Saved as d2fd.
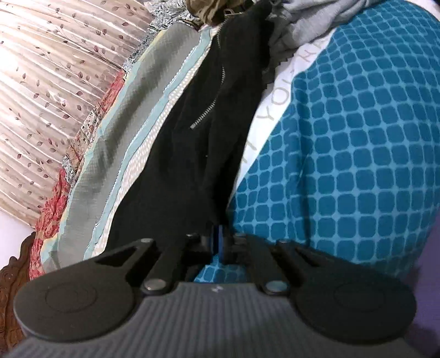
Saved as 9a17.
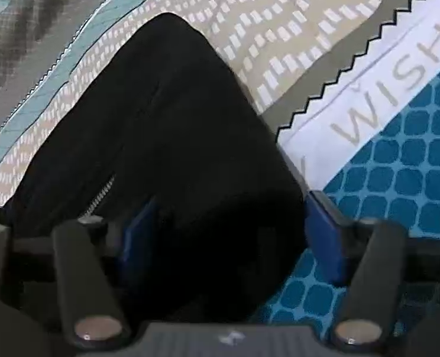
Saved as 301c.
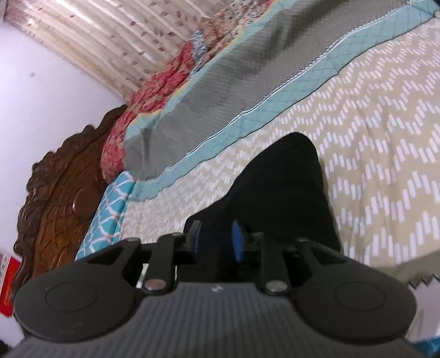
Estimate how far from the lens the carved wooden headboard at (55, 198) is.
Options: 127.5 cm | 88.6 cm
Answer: 88.6 cm
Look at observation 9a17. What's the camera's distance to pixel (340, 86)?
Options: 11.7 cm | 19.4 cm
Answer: 19.4 cm
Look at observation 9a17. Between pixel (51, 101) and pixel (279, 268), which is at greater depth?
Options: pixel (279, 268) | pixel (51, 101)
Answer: pixel (51, 101)
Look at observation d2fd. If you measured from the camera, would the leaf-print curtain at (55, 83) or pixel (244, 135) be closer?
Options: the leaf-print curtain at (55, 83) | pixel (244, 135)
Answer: pixel (244, 135)
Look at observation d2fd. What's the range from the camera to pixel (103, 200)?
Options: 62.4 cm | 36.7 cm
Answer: 62.4 cm
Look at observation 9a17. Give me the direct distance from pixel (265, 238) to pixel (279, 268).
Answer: 1.3 cm
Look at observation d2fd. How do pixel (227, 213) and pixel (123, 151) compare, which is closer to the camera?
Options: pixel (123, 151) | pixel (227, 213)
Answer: pixel (227, 213)
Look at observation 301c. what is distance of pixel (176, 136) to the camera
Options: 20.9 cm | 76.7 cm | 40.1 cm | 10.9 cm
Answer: 76.7 cm
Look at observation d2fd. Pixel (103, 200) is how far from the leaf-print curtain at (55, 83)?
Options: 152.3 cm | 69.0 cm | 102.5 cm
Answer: 102.5 cm
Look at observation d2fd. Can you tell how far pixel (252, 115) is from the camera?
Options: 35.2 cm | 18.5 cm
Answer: 18.5 cm
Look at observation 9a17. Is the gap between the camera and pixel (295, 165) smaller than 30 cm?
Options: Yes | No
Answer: Yes
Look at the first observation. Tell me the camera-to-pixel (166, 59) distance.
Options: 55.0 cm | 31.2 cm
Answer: 55.0 cm
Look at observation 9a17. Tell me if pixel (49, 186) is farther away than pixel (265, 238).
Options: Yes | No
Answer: Yes
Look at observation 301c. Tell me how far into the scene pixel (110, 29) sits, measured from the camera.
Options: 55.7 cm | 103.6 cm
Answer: 103.6 cm
